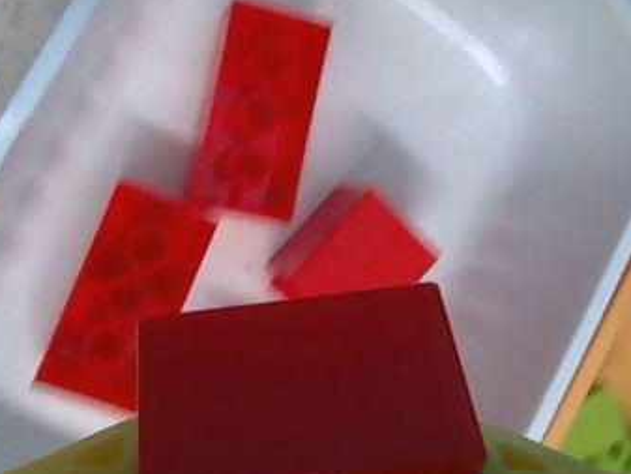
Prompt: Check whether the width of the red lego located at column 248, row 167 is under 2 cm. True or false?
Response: False

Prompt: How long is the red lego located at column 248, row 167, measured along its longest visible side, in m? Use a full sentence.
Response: The longest measurement of the red lego located at column 248, row 167 is around 0.061 m.

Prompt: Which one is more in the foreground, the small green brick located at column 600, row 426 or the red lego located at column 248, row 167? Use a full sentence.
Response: Between the small green brick located at column 600, row 426 and the red lego located at column 248, row 167, the one closer to the camera is the red lego.

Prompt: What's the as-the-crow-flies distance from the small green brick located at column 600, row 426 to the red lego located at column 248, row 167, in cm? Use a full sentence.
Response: Measured point to point, the small green brick located at column 600, row 426 and the red lego located at column 248, row 167 are 15.9 cm apart.

